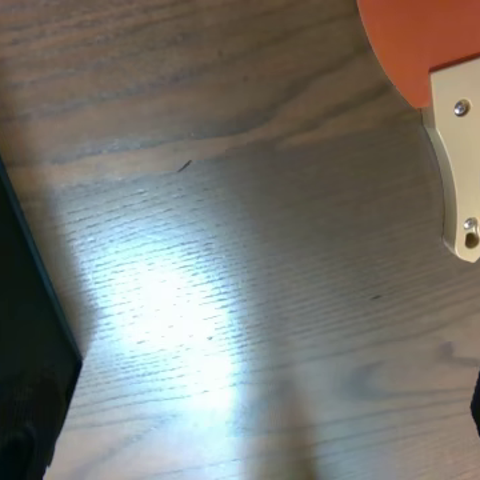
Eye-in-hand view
To line up on the orange scraper at <444, 42>, the camera view shows the gripper should go up.
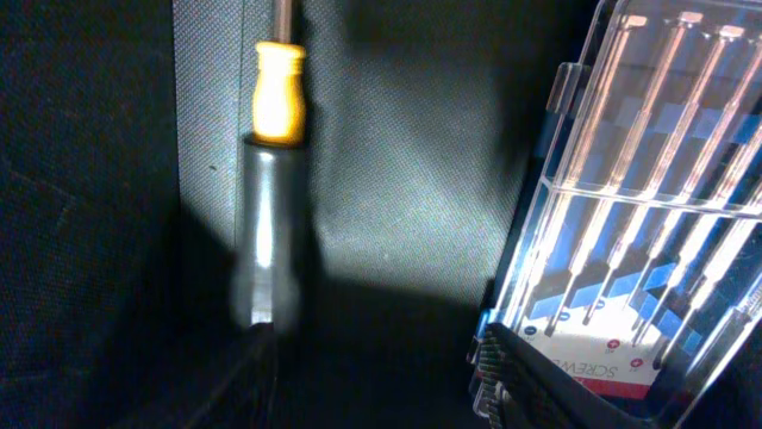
To line up on the screwdriver at <688, 18>, the camera view shows the gripper should go up.
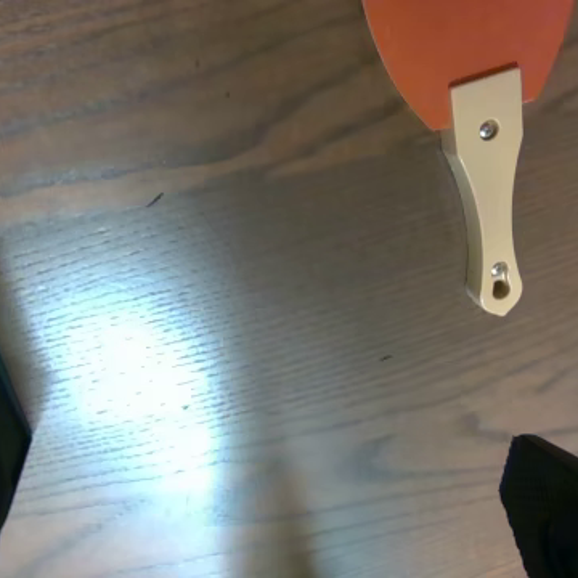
To line up on the orange scraper at <468, 48>, the camera view shows the gripper should go up.
